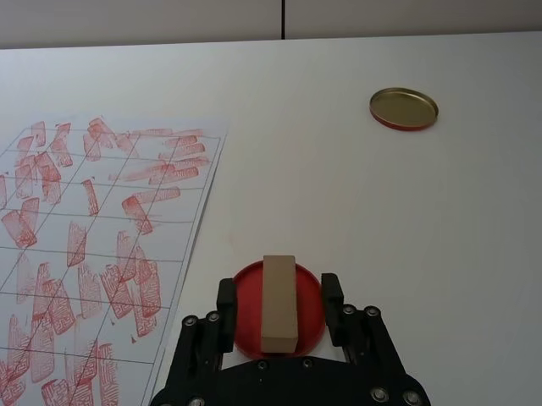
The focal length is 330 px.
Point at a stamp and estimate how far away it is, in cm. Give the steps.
Location: (279, 303)
Edges: (262, 304), (296, 304)
Size in pixels = 296 − 262 = 34 px
Actual size ≈ 1.7 cm
Depth = focal length × actual size / size in pixels = 330 × 1.7 / 34 = 16.5 cm
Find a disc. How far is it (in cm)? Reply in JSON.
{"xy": [245, 306], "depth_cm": 18.5}
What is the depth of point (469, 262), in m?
0.236
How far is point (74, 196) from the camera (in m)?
0.272
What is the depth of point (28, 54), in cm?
40.8
